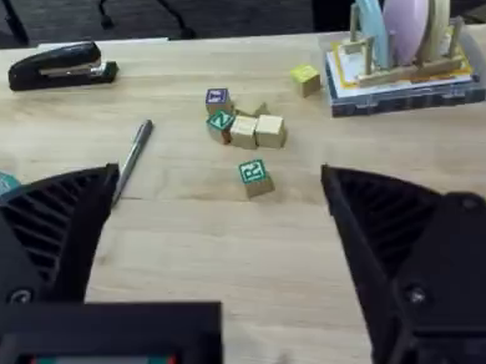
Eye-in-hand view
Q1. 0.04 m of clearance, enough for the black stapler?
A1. No

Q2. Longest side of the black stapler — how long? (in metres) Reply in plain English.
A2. The object referred to as the black stapler is roughly 0.173 m long.

